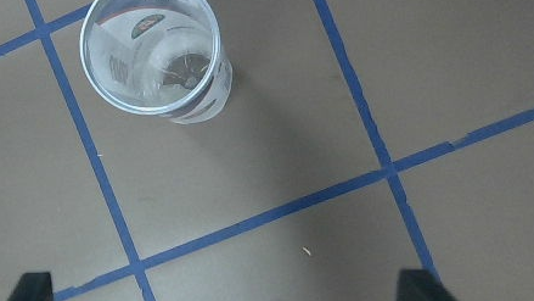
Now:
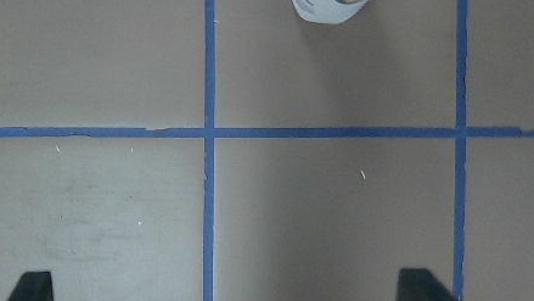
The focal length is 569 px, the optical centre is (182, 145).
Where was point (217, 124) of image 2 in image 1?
[141, 256]
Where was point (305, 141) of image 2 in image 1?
[236, 240]
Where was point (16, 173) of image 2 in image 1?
out of view
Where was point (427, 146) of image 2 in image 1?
[361, 198]
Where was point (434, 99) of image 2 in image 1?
[348, 147]
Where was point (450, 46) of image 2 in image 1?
[341, 87]
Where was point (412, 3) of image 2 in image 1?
[285, 59]
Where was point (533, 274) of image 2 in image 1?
[529, 289]
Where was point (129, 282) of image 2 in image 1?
out of view
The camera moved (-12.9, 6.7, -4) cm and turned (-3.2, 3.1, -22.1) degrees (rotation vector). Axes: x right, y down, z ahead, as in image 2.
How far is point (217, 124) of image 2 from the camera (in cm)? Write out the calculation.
Same point in image 1: (141, 256)
Lens distortion: small
With the camera's turn undone = (141, 256) rotated by (3.2, -3.1, 22.1) degrees = (78, 195)
Shift in x = 78 - 217 = -139 px
Pixels from centre = 78 - 182 = -104 px
Depth = (focal length · move right - pixels from centre · move ahead) / shift = (569 · (-12.9) - (-104) · (-4)) / (-139) = (-7340.1 - 416) / (-139) = -7756.1 / (-139) = 55.8 cm
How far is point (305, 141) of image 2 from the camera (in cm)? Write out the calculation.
Same point in image 1: (236, 240)
Lens distortion: small
With the camera's turn undone = (236, 240) rotated by (3.2, -3.1, 22.1) degrees = (172, 216)
Shift in x = 172 - 305 = -133 px
Pixels from centre = 172 - 182 = -10 px
Depth = (focal length · move right - pixels from centre · move ahead) / shift = (569 · (-12.9) - (-10) · (-4)) / (-133) = (-7340.1 - 40) / (-133) = -7380.1 / (-133) = 55.5 cm
